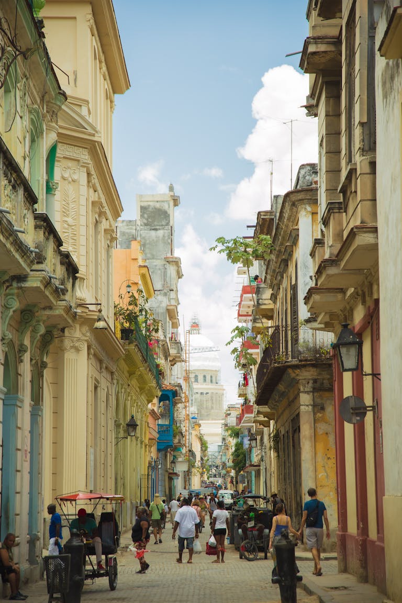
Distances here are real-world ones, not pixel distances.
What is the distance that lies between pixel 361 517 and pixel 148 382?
26081mm

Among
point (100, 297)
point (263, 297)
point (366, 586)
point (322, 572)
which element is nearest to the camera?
point (366, 586)

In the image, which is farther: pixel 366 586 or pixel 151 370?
pixel 151 370

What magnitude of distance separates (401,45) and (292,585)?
6796 mm

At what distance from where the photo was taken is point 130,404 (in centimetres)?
3725

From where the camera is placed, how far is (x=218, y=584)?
1627cm

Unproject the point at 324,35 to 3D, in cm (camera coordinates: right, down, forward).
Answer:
(205, -441, 1543)

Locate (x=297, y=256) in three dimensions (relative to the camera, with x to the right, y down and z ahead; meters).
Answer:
(2.65, -1.23, 25.56)

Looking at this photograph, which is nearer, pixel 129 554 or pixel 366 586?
pixel 366 586

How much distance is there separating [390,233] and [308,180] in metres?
14.9

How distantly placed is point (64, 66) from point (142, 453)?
929 inches

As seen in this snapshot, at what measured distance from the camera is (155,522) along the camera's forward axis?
2892 cm

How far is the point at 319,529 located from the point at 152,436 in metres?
35.4

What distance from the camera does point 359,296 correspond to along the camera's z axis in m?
15.0

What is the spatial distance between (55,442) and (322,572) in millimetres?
7549

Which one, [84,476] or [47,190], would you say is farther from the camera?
[84,476]

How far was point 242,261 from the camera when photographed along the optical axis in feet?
85.4

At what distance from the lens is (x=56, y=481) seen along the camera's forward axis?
21.4 metres

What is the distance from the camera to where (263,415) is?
35344 millimetres

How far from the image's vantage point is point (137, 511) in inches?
890

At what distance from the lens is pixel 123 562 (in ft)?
72.0

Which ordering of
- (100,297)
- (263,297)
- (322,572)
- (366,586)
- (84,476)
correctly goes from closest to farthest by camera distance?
(366,586)
(322,572)
(84,476)
(100,297)
(263,297)

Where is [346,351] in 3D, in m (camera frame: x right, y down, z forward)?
(1.96, 0.67, 12.52)
